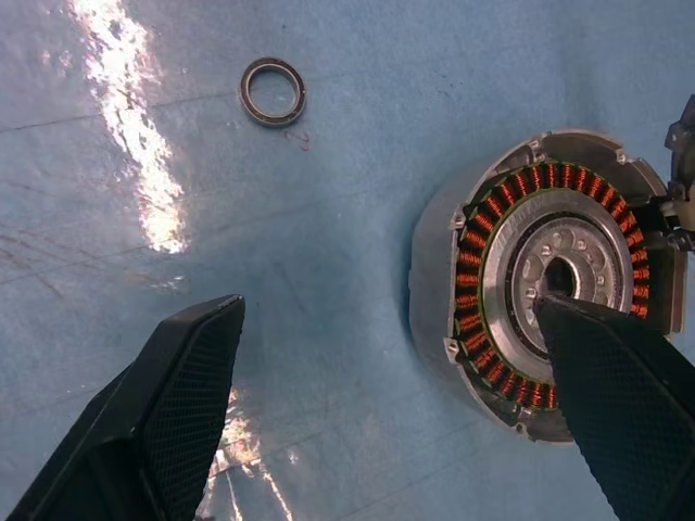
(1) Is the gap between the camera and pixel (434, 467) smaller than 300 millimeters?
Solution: yep
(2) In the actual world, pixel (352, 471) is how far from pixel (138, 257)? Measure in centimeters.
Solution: 10.2 centimeters
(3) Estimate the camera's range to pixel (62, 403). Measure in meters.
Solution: 0.118 meters
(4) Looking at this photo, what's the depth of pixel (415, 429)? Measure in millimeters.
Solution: 160 millimeters
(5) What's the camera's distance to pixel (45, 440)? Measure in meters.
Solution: 0.118 meters
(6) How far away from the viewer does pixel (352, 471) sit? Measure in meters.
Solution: 0.152 meters
